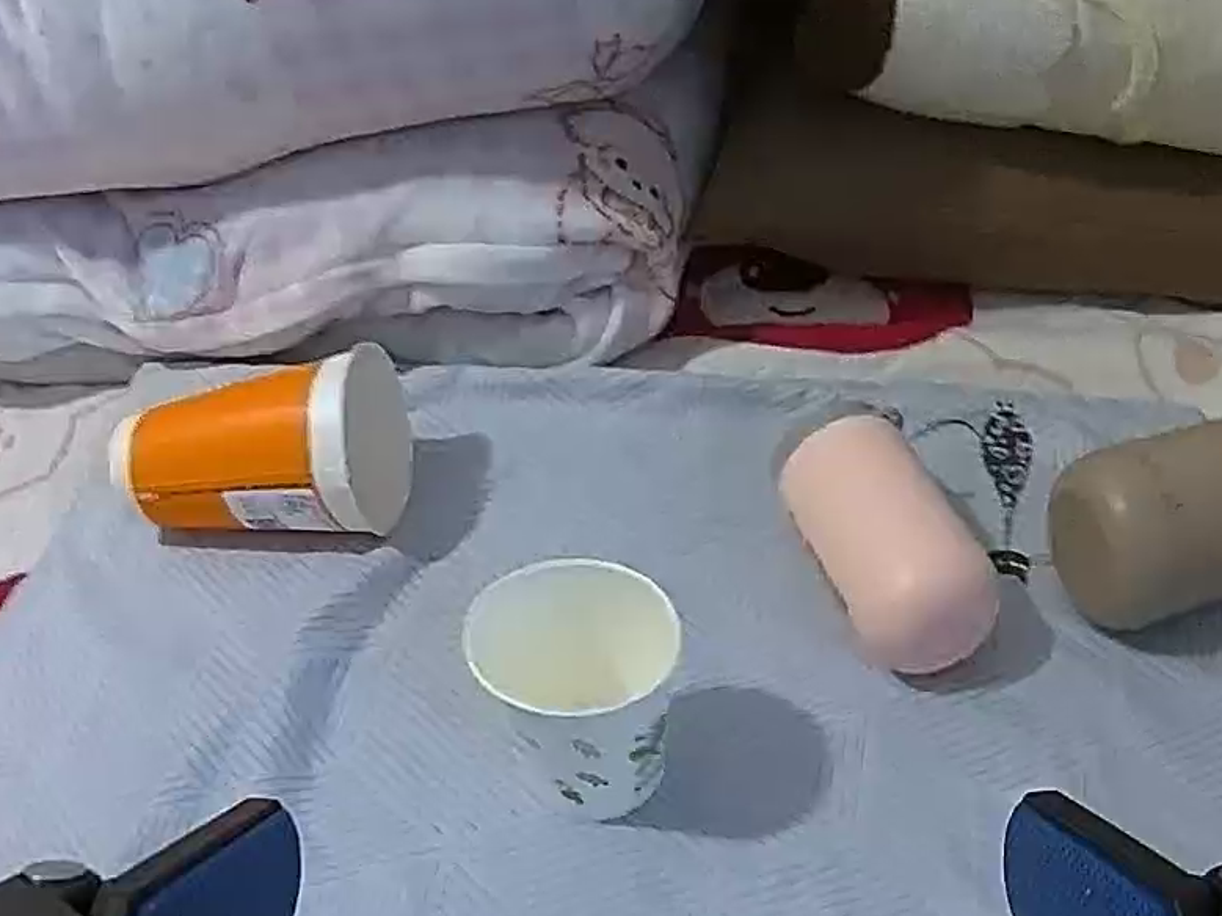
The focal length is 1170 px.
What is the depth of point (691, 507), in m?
0.530
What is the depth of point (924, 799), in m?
0.415
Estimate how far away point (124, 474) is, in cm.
51.2
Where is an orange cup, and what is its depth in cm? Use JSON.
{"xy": [262, 471], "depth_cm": 49.3}
